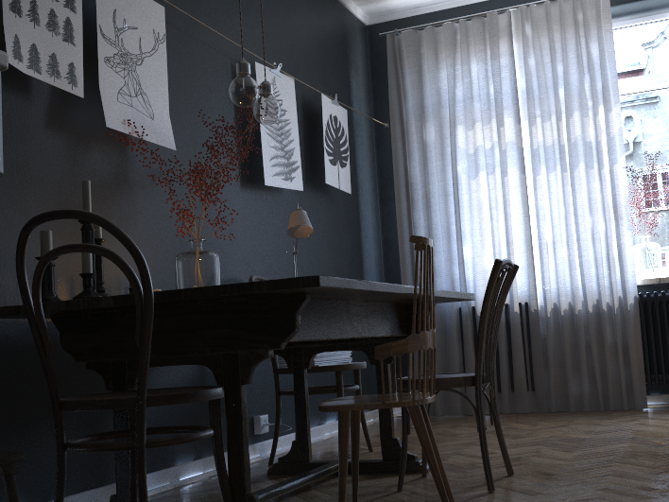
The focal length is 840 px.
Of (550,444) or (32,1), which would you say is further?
(550,444)

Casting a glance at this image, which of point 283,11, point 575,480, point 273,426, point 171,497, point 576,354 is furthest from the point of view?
point 576,354

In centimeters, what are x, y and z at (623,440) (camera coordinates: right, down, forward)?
(138, 90, 392)

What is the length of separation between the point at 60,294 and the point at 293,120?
2.10 meters

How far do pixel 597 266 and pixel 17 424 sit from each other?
12.4 ft

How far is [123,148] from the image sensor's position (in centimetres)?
351

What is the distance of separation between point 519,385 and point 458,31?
2.52 meters

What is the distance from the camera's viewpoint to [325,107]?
5.23 m

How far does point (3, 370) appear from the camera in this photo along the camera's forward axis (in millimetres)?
2802

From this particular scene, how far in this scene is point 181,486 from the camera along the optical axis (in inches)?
139

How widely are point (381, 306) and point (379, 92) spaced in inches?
134

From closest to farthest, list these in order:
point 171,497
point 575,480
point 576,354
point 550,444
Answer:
point 575,480 → point 171,497 → point 550,444 → point 576,354

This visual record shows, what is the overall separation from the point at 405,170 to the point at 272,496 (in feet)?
11.5

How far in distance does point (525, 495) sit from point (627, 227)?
3052 millimetres

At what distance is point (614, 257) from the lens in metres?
5.38

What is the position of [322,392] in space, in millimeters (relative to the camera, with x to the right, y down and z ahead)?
(-54, 661, 3907)

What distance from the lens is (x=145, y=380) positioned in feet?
6.90

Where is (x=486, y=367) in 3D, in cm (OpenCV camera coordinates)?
(56, 43, 304)

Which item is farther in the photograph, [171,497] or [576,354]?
[576,354]

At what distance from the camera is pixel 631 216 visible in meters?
5.50

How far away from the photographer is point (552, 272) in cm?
554

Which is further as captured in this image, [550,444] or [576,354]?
[576,354]

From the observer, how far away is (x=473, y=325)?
574 centimetres
